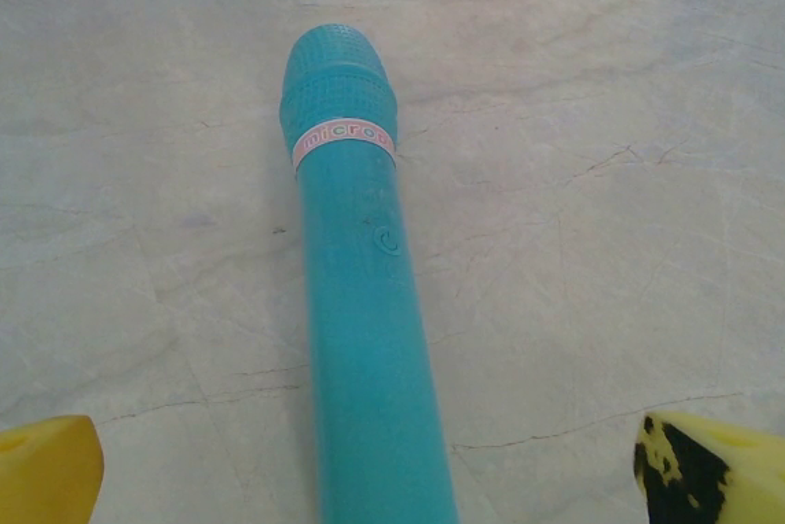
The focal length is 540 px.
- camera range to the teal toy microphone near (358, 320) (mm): 142
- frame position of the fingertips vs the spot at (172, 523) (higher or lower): higher
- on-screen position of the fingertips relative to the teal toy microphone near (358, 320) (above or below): below
